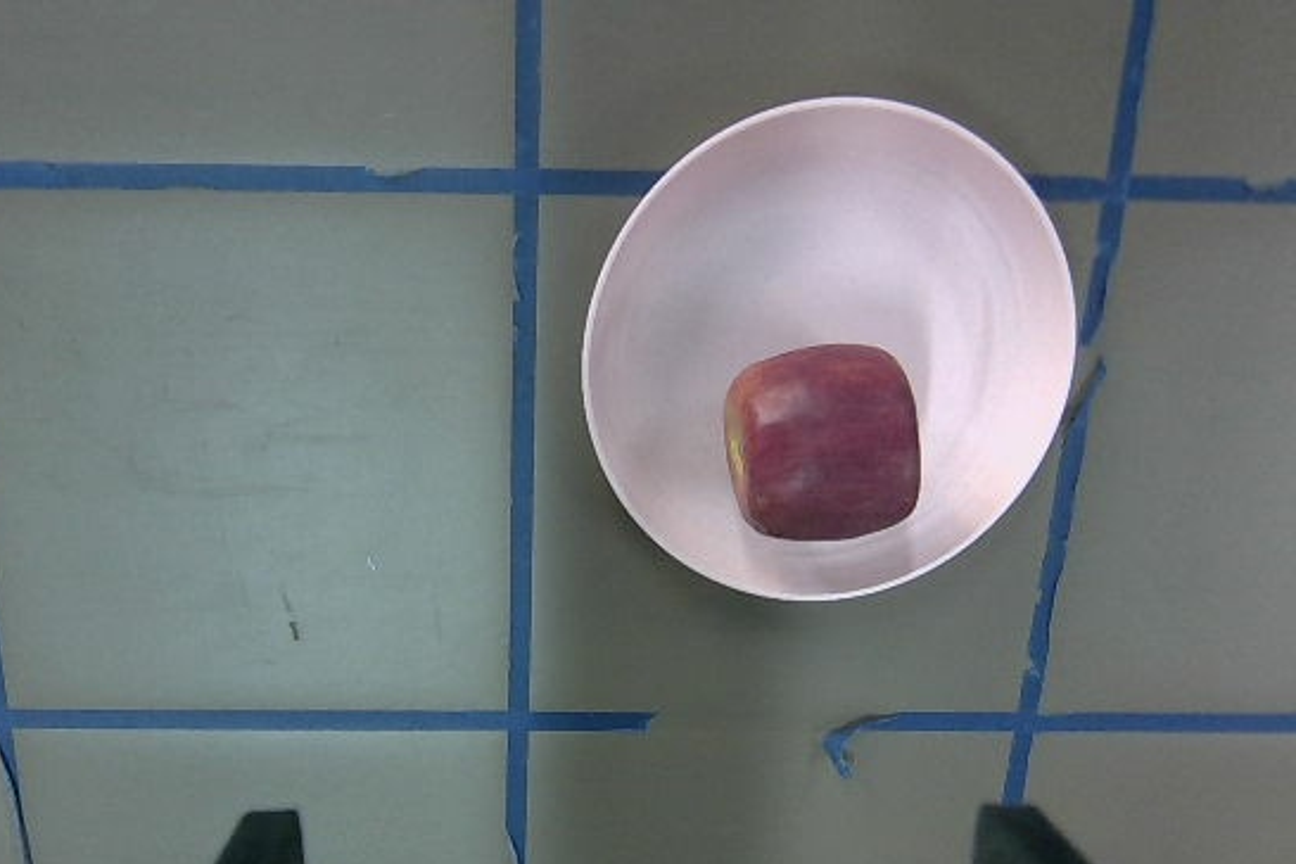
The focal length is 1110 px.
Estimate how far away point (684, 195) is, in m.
0.427
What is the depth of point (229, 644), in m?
0.499
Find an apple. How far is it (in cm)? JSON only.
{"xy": [824, 449], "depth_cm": 39.7}
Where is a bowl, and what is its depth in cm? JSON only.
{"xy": [829, 219], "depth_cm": 44.3}
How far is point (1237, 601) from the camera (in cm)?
50.5
